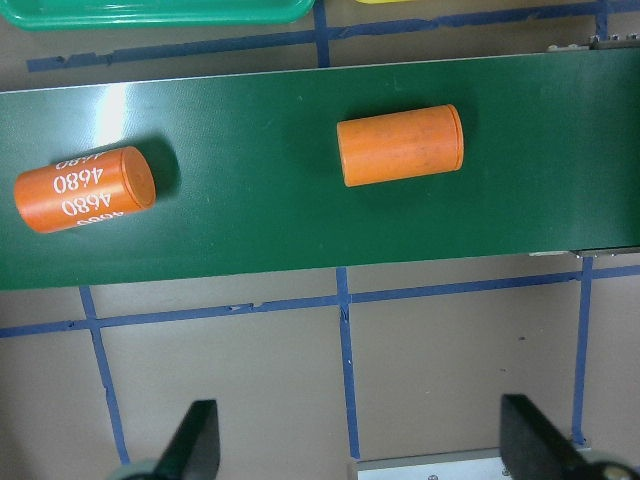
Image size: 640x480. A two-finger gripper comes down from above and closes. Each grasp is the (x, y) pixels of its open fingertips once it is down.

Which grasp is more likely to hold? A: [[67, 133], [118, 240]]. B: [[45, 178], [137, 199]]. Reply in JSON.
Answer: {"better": "A", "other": "too_narrow"}

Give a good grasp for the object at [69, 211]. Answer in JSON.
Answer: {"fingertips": [[75, 143], [107, 233]]}

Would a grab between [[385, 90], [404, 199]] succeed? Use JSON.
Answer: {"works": true}

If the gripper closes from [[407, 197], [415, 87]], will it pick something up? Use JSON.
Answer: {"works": true}

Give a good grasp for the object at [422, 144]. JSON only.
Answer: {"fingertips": [[390, 97], [401, 191]]}

